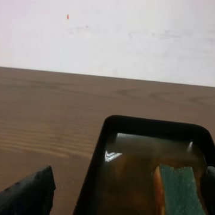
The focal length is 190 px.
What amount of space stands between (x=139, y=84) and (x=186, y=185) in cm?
37.6

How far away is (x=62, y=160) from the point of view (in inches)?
12.52

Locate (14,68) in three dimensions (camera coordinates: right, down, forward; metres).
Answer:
(-0.290, -0.122, 0.645)

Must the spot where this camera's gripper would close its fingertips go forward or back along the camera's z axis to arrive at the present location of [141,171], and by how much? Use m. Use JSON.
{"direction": "forward", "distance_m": 0.201}

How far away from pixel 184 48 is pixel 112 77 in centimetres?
23.2

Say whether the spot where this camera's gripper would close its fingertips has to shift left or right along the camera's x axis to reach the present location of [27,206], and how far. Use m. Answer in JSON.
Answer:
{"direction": "left", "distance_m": 0.040}

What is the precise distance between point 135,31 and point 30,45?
1.035 feet

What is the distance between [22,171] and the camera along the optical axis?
0.300m

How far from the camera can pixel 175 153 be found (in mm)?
327

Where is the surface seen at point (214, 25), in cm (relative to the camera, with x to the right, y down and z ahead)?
(28.6, -22.1, 49.1)

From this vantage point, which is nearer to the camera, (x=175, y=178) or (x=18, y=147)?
(x=175, y=178)

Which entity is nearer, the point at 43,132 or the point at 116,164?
the point at 116,164

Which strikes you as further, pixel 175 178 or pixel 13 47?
pixel 13 47

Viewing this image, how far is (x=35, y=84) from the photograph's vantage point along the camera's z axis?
0.556 m

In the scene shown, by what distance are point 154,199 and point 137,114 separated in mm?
212

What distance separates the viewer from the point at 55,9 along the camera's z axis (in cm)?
54.0

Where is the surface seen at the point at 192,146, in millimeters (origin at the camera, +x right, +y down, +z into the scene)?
(156, 72, 340)

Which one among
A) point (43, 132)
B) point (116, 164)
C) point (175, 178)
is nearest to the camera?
point (175, 178)

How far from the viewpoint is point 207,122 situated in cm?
41.6

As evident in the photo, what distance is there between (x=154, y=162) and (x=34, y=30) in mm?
500

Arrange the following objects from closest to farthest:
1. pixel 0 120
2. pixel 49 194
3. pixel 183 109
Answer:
1. pixel 49 194
2. pixel 0 120
3. pixel 183 109

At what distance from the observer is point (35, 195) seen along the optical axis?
0.083 m

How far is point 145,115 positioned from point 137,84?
0.164 meters

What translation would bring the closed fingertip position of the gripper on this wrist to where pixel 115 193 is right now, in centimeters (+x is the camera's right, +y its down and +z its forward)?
(0.2, 8.3, 16.9)

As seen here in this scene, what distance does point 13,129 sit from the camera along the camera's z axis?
386 mm

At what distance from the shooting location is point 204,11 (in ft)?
1.567

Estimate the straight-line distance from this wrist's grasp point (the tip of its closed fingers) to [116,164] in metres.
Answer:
0.220
